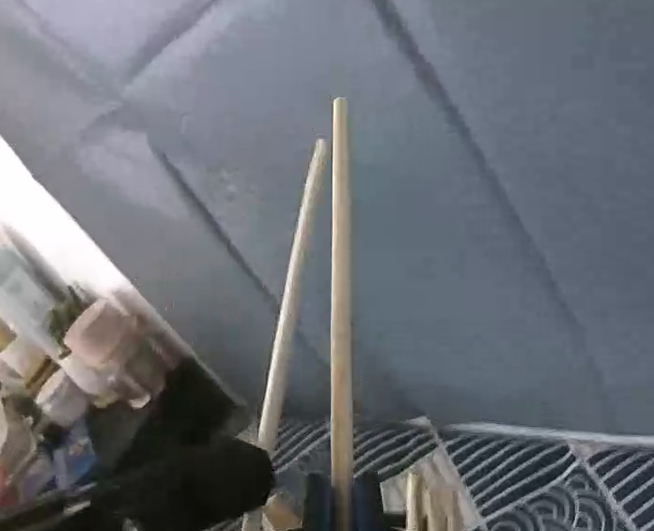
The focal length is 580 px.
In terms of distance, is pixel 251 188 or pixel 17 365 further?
pixel 17 365

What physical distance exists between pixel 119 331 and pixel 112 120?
0.252 metres

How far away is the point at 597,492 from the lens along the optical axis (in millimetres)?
290

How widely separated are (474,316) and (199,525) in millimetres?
207

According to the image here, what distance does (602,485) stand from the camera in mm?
291

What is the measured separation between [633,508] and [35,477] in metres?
0.574

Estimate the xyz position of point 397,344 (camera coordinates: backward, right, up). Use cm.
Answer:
(-35.7, 4.4, -4.9)

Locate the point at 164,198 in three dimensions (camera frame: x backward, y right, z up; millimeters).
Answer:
(-376, -108, 46)

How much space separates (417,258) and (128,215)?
237 millimetres

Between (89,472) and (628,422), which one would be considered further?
(89,472)

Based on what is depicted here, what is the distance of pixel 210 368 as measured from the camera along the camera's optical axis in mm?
563

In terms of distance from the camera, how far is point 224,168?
0.319 m

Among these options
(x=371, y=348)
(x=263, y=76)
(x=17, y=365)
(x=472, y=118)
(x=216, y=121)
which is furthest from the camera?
(x=17, y=365)

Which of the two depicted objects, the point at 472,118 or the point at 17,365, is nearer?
the point at 472,118

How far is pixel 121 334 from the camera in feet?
1.738

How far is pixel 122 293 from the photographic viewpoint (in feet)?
1.765

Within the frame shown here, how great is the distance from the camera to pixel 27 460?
586mm

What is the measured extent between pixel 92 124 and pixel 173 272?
14.1 cm

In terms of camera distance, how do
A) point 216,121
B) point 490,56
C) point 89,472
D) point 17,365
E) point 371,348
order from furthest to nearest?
point 17,365 → point 89,472 → point 371,348 → point 216,121 → point 490,56

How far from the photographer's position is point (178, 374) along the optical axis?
0.553 meters

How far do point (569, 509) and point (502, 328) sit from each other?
11.7 cm

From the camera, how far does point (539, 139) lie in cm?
20.4

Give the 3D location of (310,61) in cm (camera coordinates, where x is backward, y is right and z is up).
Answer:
(-23.4, -0.7, 8.6)
